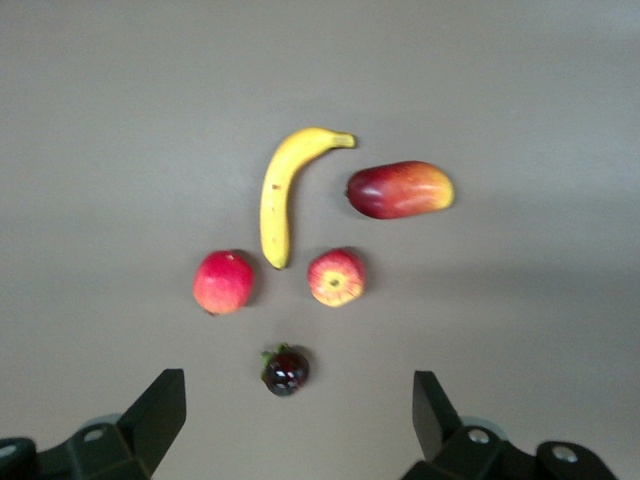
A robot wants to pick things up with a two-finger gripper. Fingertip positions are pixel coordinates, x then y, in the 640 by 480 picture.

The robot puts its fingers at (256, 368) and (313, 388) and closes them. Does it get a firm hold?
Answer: Yes

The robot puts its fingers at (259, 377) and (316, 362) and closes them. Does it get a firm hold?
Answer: Yes

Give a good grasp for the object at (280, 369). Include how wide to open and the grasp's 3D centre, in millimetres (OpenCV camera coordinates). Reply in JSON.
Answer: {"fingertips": [[258, 353], [313, 383]], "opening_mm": 85, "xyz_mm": [-51, 168, 523]}

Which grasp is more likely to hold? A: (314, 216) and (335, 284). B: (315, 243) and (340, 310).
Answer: B

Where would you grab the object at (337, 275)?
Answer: [[305, 256], [370, 290]]

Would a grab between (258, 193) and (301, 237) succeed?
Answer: Yes

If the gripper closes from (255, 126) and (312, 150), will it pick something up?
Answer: No

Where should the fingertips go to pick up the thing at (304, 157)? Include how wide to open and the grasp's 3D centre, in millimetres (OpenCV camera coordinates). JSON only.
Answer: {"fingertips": [[262, 174], [300, 196]], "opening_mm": 57, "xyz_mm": [-54, -76, 499]}

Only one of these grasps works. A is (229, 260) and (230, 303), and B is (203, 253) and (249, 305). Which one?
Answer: B

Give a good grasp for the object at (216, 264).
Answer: [[207, 250], [243, 310]]

